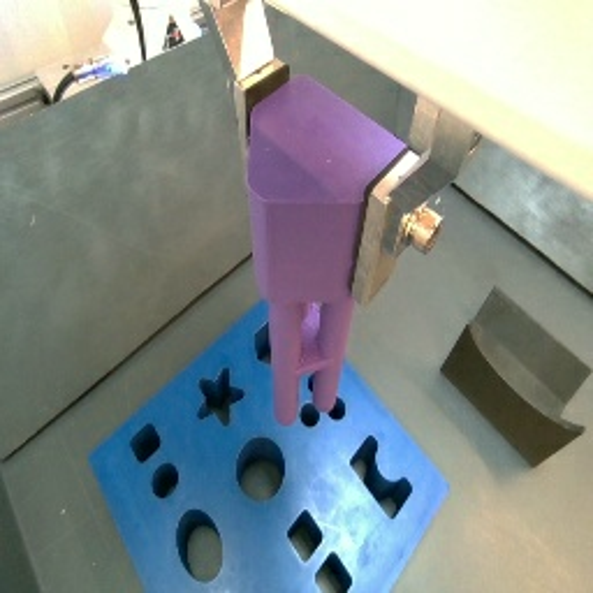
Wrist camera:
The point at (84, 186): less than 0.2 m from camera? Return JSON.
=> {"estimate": false}
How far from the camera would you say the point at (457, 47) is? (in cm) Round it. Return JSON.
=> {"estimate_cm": 7}
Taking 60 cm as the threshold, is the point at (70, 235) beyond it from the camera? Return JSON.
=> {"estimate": false}
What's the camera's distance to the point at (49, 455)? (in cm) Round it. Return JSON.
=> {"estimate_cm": 36}
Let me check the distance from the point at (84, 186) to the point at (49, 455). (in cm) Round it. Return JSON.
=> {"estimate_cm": 21}
